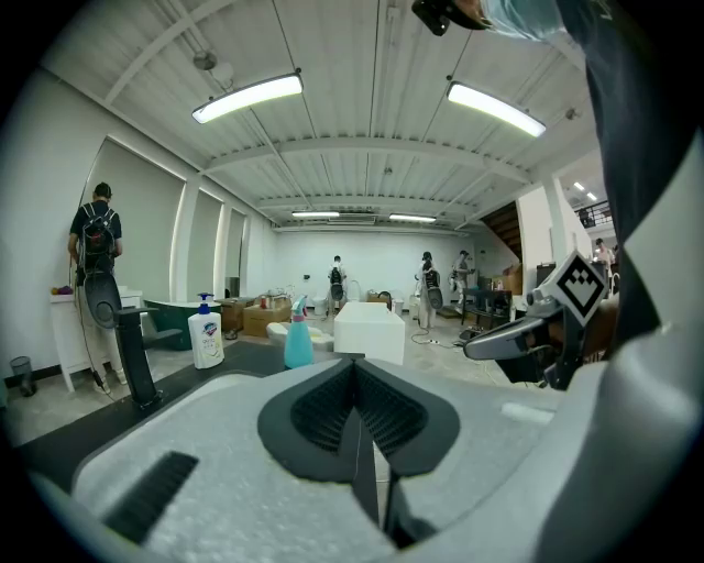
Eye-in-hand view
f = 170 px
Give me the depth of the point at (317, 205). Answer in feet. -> around 12.2 feet
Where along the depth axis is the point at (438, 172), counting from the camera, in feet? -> around 8.2 feet
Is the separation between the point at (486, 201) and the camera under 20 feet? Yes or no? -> yes
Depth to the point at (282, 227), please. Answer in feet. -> around 16.0 feet
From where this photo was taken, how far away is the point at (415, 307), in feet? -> around 13.6 feet
